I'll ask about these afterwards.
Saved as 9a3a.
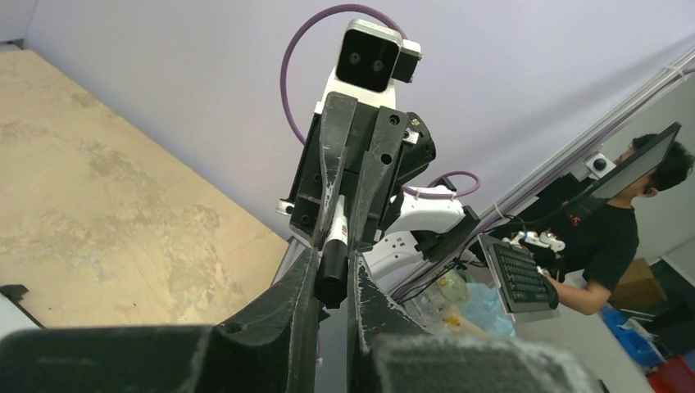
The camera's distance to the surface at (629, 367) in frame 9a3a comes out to 87.5 inches.
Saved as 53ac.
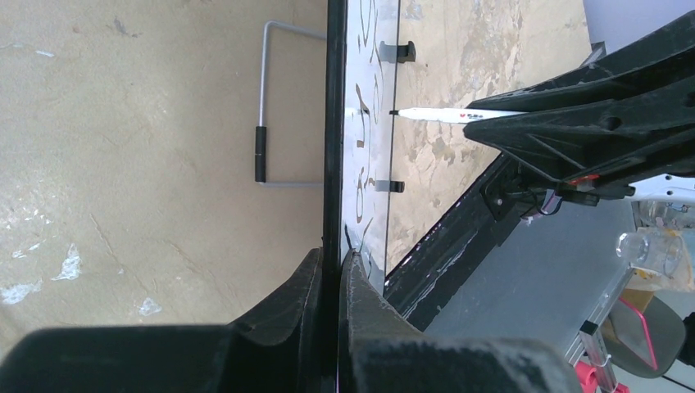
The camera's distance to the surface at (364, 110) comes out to 5.8 inches.
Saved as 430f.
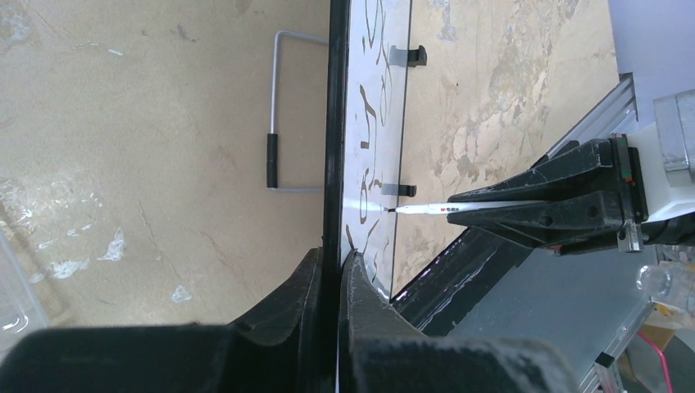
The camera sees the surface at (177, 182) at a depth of 12.3 inches.
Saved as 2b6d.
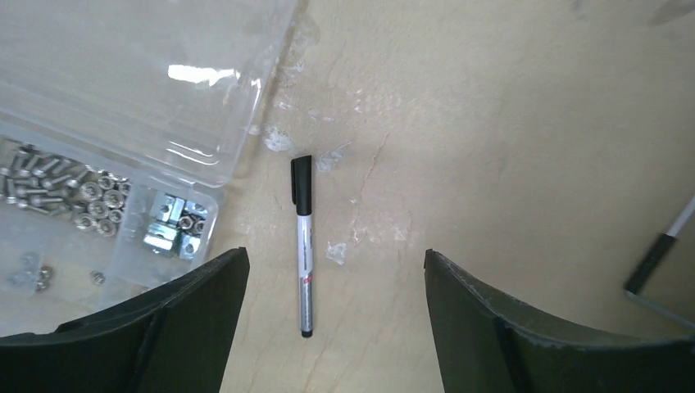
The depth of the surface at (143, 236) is 9.5 inches.
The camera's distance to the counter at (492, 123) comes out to 9.6 inches.
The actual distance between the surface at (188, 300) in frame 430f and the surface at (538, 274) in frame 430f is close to 21.8 inches.
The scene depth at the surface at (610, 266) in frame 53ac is 32.5 inches.
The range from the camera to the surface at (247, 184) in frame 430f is 13.4 inches.
